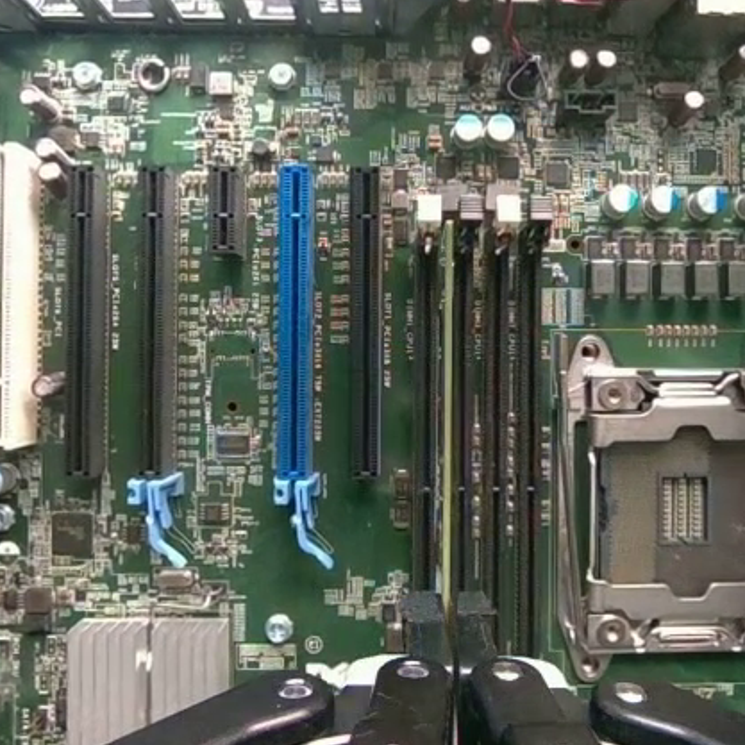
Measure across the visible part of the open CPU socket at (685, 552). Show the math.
Actual span ≈ 8.4 cm
Endpoints: (685, 370), (685, 651)
Span in pixels = 651 - 370 = 281 px
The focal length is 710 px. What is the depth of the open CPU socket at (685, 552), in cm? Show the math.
Depth = focal length × actual span / span in pixels = 710 × 8.4 / 281 = 21.2 cm
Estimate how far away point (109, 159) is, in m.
0.211
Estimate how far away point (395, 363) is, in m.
0.212
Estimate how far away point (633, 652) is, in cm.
20.8
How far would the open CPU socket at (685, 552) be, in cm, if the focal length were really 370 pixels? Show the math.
Depth = focal length × actual span / span in pixels = 370 × 8.4 / 281 = 11.1 cm
